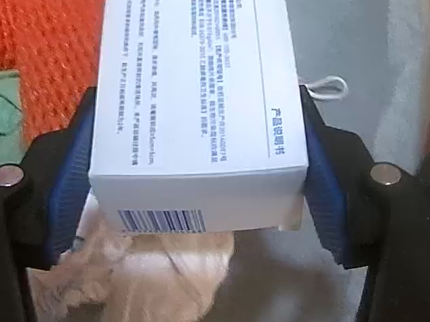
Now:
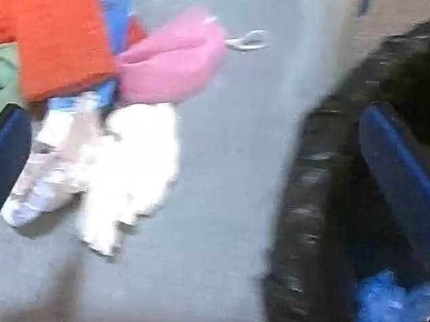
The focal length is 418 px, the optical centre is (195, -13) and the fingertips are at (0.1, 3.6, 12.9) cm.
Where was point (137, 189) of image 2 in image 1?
[175, 308]
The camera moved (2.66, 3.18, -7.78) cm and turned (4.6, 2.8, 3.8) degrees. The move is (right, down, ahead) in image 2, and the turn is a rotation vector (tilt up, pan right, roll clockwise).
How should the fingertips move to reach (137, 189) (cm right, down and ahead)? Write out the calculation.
Same point in image 1: (175, 308)
Lens distortion: too large to triangulate
Estimated depth ≈ 19.6 cm
Right of the camera ≈ -3.0 cm
Down from the camera ≈ 10.4 cm
Offset = (right, down, depth) - fingertips = (-3.0, 10.4, 19.6) - (0.1, 3.6, 12.9) = (-3.1, 6.8, 6.7) cm
Between the fingers? no
